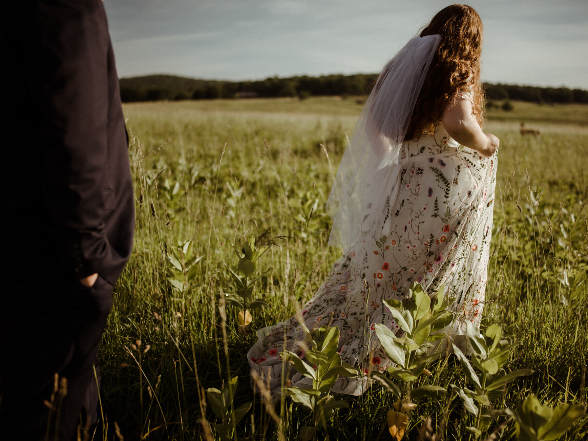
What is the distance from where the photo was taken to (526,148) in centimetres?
1067

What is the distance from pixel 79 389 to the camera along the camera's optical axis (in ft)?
3.74

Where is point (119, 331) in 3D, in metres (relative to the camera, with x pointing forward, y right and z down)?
(2.09, -1.03, 0.66)

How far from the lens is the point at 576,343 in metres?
1.95

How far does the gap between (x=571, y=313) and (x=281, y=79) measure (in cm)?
4816

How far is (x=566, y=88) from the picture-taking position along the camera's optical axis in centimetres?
2840

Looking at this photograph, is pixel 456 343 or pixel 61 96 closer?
pixel 61 96

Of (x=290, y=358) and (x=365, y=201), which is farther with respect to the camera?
(x=365, y=201)

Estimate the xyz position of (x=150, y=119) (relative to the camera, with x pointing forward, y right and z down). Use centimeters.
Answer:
(1668, -673, -477)

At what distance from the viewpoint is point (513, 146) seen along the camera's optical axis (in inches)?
419

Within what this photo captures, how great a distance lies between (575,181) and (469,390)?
7.40 metres

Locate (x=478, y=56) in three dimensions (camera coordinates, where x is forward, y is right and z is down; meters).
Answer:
(1.83, 1.00, -0.89)

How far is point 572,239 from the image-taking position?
122 inches

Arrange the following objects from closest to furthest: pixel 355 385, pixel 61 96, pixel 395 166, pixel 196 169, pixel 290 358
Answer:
pixel 61 96 → pixel 290 358 → pixel 355 385 → pixel 395 166 → pixel 196 169

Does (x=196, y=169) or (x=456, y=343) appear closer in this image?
(x=456, y=343)

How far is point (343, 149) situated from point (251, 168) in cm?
519

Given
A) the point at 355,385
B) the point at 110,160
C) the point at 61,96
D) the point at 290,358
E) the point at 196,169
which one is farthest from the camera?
the point at 196,169

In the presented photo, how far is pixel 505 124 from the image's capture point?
69.9ft

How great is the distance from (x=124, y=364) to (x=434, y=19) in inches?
87.9

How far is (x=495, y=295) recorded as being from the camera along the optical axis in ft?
7.39

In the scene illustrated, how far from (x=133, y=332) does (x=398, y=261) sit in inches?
63.5

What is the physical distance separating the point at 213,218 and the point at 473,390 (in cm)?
318

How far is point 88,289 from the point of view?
1.03 meters
